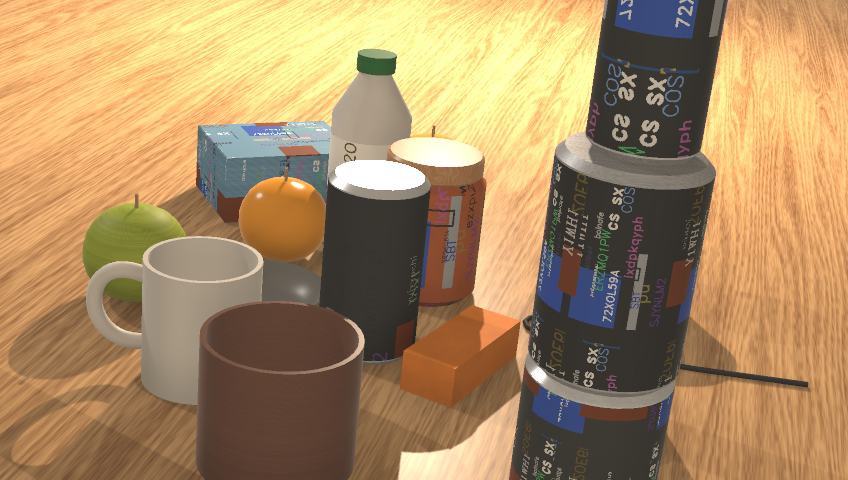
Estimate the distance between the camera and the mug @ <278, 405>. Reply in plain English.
Measured from the camera, the mug @ <278, 405> is 67.6 cm away.

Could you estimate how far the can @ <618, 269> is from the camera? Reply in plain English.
Measured from the camera, the can @ <618, 269> is 58.3 cm away.

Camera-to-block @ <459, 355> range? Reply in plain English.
The z-distance from the camera to the block @ <459, 355> is 82.1 cm.

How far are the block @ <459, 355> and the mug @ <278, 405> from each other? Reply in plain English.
distance from the block @ <459, 355> to the mug @ <278, 405> is roughly 17.5 cm

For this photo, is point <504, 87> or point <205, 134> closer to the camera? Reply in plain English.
From the camera's viewpoint, the closer of point <504, 87> and point <205, 134> is point <205, 134>.

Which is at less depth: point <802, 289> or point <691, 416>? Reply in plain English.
Of point <691, 416> and point <802, 289>, the one nearer the lens is point <691, 416>.

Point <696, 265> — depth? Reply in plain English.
Point <696, 265> has a depth from the camera of 60.3 cm.

